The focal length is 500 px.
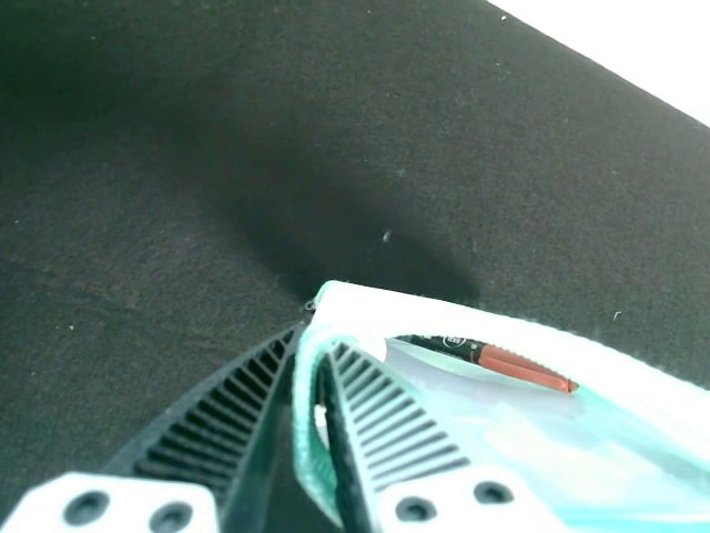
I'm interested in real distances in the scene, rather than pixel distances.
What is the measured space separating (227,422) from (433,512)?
4.2cm

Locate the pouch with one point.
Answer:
[554, 434]

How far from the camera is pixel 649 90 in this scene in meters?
0.29

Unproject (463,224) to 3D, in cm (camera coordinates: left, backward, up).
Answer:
(-6.5, -27.1, 1.9)

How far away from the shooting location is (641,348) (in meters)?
0.29

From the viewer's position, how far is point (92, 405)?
0.23 meters

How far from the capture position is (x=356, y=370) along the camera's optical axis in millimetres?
113

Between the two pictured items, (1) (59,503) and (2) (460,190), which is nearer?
(1) (59,503)

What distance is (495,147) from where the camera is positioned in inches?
10.82

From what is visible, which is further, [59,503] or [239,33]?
[239,33]

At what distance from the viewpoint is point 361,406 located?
10.1 centimetres

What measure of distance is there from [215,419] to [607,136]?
278 millimetres

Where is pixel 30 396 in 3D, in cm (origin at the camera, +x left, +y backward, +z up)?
(14.3, -23.2, -6.3)

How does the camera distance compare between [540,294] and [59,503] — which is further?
[540,294]

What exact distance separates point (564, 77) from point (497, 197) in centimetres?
7.8

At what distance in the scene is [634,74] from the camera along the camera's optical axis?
0.954 feet

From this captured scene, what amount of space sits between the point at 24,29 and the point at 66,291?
0.12m

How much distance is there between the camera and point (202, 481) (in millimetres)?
81
